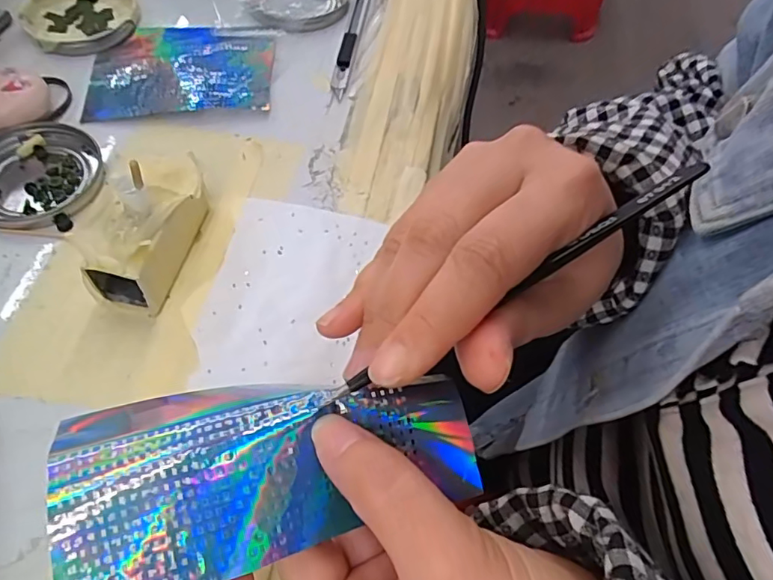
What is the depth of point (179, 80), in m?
0.360
